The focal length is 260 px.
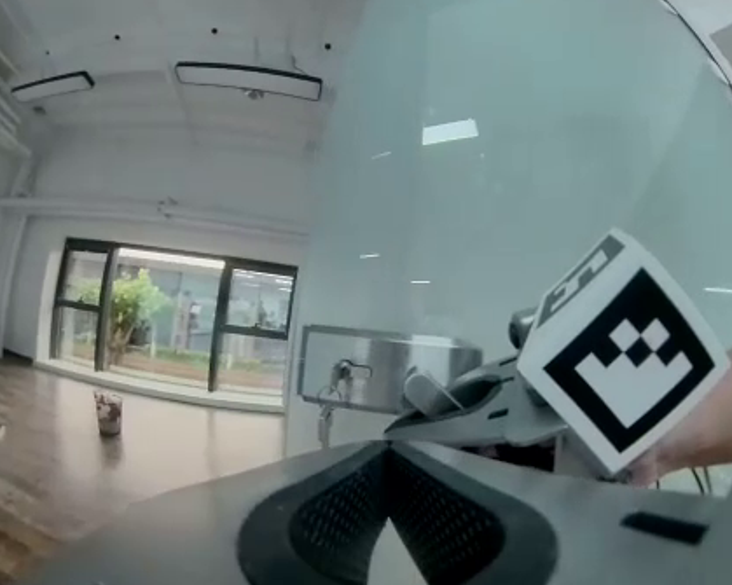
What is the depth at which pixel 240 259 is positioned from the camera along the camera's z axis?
10.017ft

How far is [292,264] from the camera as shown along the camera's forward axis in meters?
3.134

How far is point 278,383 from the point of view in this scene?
3059 millimetres

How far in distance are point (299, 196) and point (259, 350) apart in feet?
6.234

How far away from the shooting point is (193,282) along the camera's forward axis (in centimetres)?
298.3

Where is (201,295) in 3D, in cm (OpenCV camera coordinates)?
(-202.5, 2.4, 299.1)

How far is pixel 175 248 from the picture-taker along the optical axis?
2838 millimetres

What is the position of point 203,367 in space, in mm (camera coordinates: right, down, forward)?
(-2014, 900, 2915)

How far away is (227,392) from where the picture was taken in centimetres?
293.2

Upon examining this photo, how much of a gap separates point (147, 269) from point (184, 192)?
1.099 m

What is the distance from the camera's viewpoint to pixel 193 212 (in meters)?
2.418

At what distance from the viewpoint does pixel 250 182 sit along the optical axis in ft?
9.397

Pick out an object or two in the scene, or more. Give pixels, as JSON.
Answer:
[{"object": "door", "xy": [521, 175]}]

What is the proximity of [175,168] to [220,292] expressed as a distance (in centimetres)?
160.4
